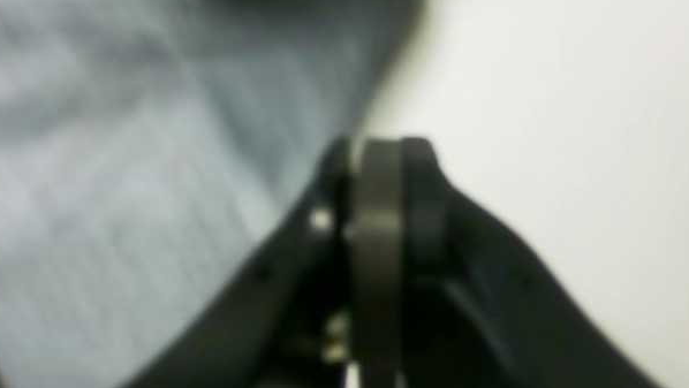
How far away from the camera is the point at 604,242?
0.170 m

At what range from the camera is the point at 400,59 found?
0.199 m

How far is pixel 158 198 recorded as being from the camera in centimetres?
23.9

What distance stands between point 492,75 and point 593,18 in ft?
0.104

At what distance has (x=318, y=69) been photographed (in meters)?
0.211

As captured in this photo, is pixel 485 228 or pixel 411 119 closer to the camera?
pixel 485 228

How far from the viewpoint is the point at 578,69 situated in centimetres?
17.5

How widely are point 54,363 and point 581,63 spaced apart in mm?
226

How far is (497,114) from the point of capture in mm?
185

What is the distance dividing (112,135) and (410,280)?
0.188 metres

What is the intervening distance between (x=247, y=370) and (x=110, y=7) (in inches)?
8.60

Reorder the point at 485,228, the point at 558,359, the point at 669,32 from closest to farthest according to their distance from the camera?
the point at 558,359 < the point at 485,228 < the point at 669,32

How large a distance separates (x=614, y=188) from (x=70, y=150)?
0.202 m

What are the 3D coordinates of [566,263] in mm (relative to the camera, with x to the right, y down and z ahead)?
(63, 20, 174)

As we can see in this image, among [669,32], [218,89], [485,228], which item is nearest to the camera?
[485,228]

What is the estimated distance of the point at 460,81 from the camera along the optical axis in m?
0.190

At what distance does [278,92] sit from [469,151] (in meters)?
0.070

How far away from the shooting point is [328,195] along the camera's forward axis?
0.100m

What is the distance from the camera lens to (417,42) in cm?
19.7

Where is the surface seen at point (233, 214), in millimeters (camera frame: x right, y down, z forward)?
(-38, 8, 224)

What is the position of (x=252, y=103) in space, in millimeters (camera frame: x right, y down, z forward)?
(-31, -31, 222)

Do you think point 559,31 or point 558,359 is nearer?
point 558,359
